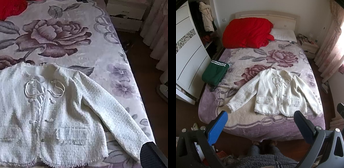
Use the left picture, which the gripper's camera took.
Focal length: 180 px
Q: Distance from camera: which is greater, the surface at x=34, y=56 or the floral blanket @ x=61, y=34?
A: floral blanket @ x=61, y=34
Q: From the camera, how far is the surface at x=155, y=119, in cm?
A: 137.2
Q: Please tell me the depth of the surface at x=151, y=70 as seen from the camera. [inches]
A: 65.7
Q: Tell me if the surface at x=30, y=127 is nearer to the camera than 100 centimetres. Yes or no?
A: yes
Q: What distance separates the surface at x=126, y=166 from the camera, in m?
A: 0.703
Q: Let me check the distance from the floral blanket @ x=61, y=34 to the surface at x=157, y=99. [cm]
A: 100.0
